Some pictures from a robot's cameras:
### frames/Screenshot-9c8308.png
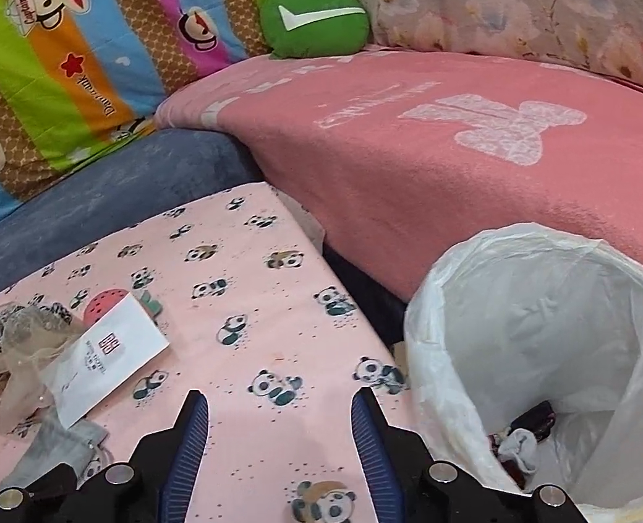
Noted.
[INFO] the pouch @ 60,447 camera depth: 0.22 m
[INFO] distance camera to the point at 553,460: 0.35 m
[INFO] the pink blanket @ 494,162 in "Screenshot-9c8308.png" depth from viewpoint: 0.37 m
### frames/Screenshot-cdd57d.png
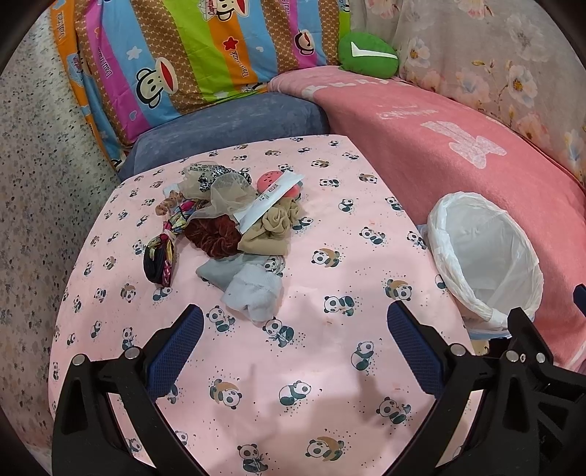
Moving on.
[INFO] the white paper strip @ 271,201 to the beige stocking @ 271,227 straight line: 0.04 m
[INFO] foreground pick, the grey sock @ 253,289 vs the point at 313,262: the grey sock @ 253,289
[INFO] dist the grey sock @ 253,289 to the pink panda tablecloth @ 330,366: 0.11 m
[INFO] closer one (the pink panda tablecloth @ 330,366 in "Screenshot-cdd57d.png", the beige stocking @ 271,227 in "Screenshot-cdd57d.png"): the pink panda tablecloth
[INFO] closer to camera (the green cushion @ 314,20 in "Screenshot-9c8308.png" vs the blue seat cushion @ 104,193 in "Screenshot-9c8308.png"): the blue seat cushion
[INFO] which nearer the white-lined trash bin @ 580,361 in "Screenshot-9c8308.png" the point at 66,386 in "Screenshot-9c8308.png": the point at 66,386 in "Screenshot-9c8308.png"
